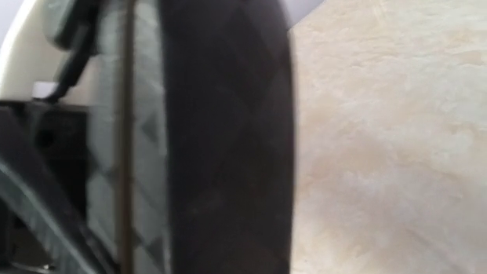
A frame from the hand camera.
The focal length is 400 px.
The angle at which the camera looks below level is 35°.
